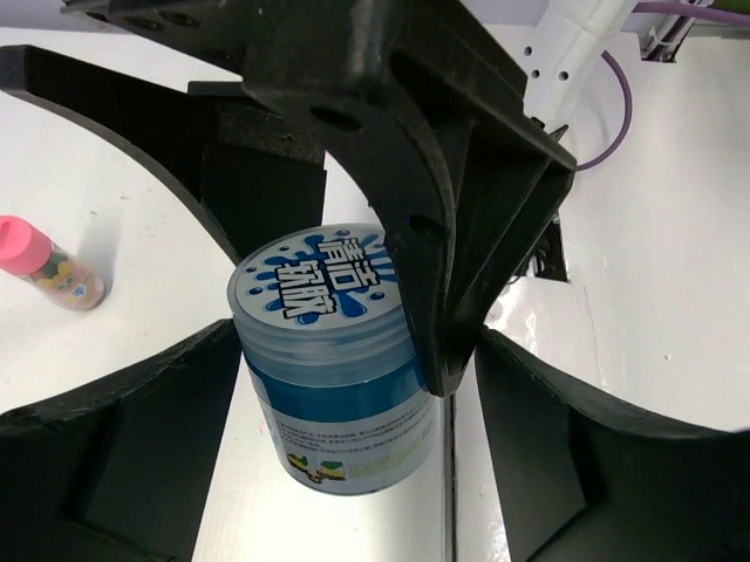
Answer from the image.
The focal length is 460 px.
lateral delta fingertips to the pink-capped bottle seen at 32,258
Measure in cm. Use a full sentence. -> Seen from the wrist camera, the pink-capped bottle seen at 32,258 is offset from the fingertips by 28.0 cm to the left.
How far is it, along the gripper's heading, from the fingertips to the pink-capped bottle seen at 32,258 in cm? Use a full sentence. -> In the pointing direction, the distance still to close between the jaws and the pink-capped bottle seen at 32,258 is 17.3 cm.
how far away is the round blue-white tin seen at 349,410 from the camera in this shot
Measure in cm. Use a full sentence. -> Judging by eye, the round blue-white tin seen at 349,410 is 12.8 cm from the camera.
